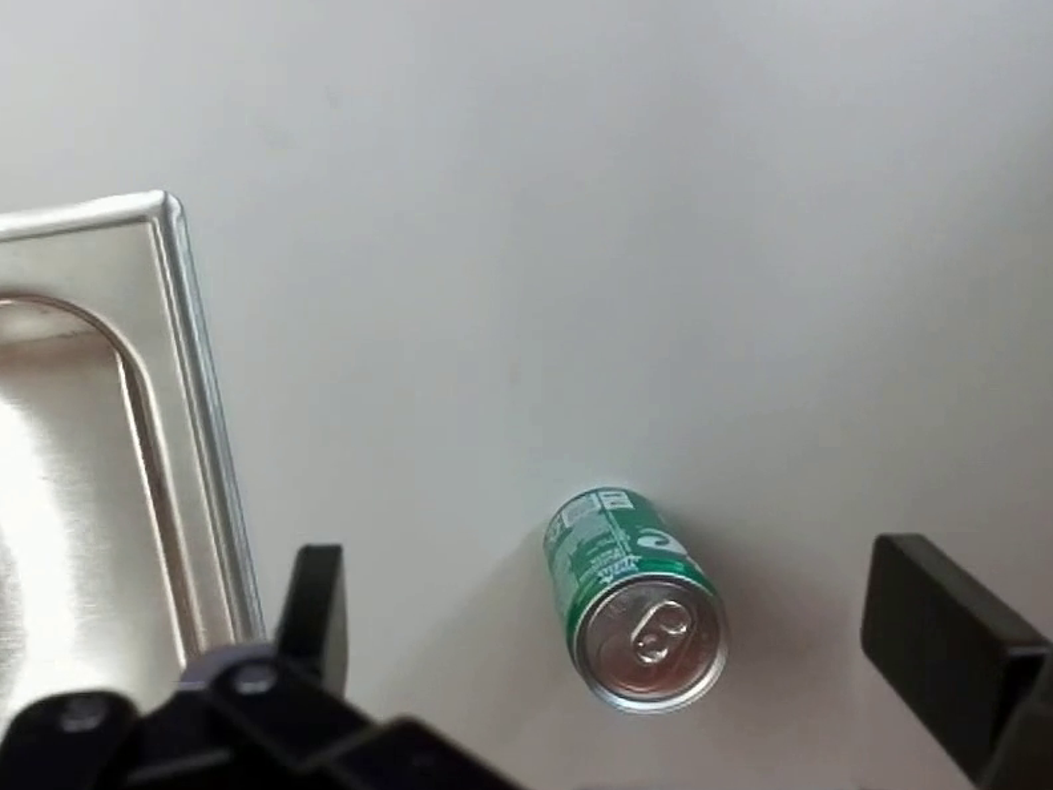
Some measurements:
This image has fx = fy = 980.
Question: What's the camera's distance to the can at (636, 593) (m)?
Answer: It's about 0.340 m away.

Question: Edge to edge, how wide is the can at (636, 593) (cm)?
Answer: The can at (636, 593): about 5.3 cm.

